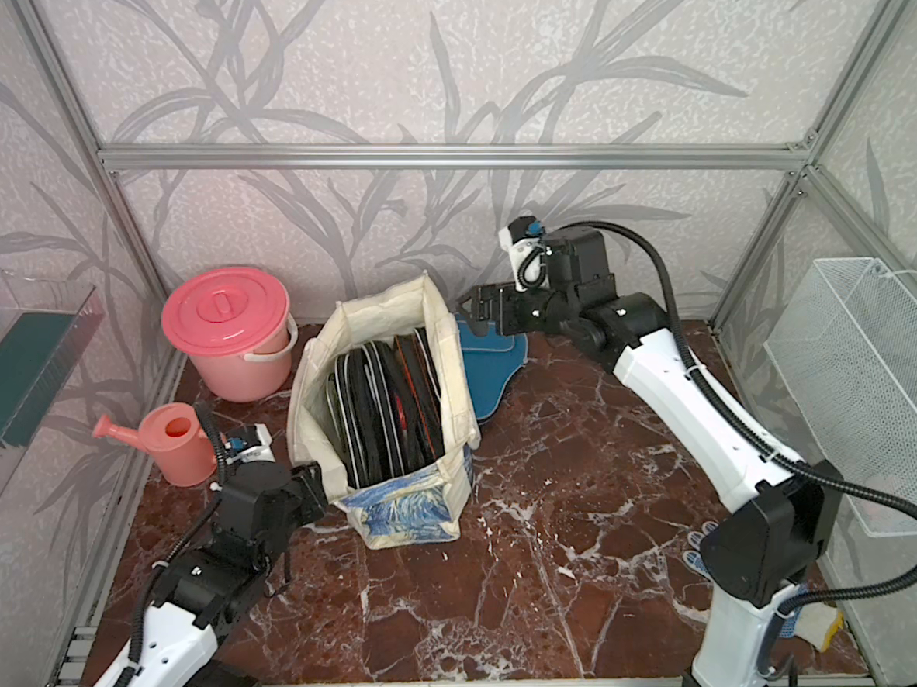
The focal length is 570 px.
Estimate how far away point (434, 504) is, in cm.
84.6
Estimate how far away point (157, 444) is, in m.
0.91
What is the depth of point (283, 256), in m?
1.14
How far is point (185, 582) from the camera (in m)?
0.55
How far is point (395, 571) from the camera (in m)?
0.89
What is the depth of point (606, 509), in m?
0.96
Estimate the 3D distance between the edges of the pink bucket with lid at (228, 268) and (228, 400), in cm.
24.6
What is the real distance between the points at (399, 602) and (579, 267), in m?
0.56
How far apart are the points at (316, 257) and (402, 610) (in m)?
0.68
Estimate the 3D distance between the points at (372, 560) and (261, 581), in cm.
34.5
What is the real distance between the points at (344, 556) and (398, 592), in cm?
10.4
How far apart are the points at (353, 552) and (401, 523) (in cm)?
11.9
